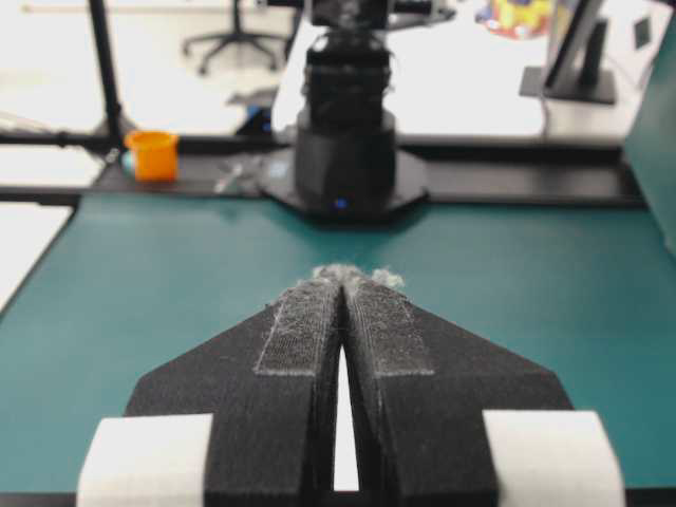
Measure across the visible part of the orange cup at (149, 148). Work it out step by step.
Physical size ≈ 6.5 cm
Edge pixels: (149, 182), (150, 130)
Apparent size = √((150 - 149)² + (182 - 130)²) = 52 px
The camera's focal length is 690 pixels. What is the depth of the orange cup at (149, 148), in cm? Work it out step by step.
Depth = focal length × physical size / apparent size = 690 × 6.5 / 52 = 86.2 cm
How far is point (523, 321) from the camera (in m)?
0.621
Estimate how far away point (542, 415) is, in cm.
7.7
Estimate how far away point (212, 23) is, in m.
3.738
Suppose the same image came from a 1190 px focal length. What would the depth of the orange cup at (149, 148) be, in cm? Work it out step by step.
Depth = focal length × physical size / apparent size = 1190 × 6.5 / 52 = 148.8 cm
